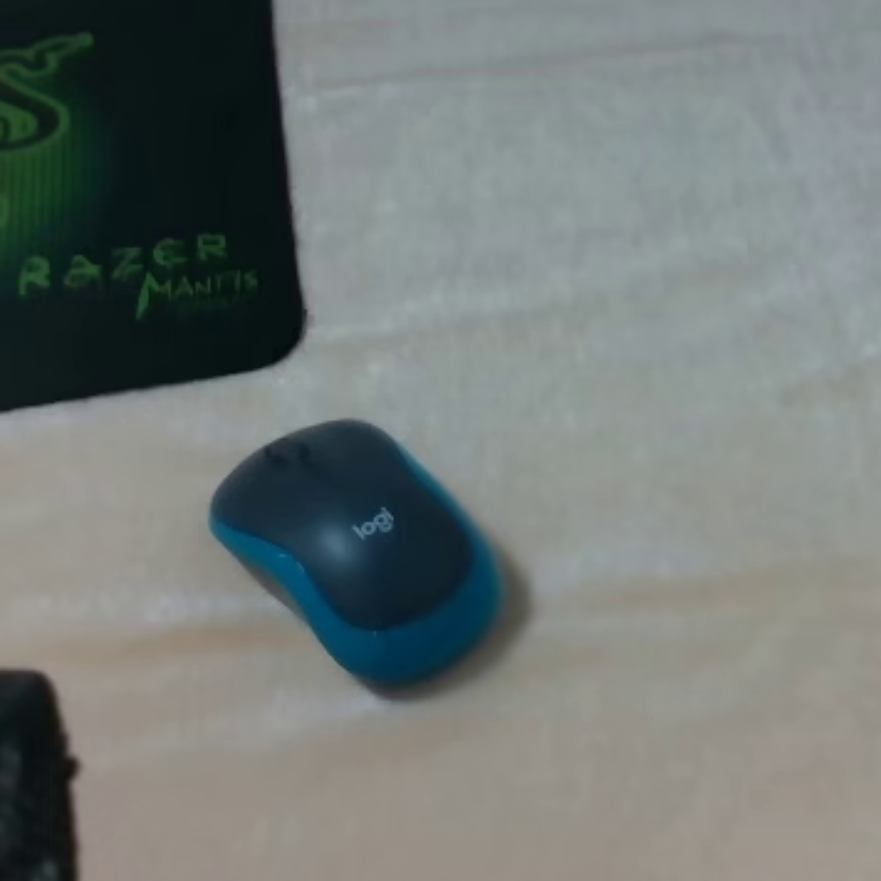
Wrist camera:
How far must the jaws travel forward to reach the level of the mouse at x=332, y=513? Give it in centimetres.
about 26.1 centimetres
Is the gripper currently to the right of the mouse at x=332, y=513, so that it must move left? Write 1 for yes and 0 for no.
1
